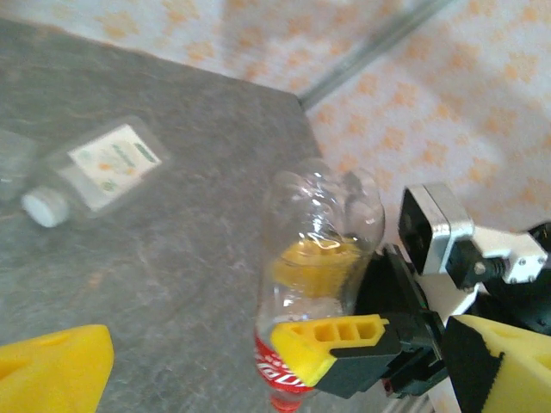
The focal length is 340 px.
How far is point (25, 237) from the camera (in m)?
0.340
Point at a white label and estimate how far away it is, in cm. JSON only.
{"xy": [115, 161], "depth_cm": 38.3}
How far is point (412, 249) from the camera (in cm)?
20.4
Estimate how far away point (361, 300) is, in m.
0.252
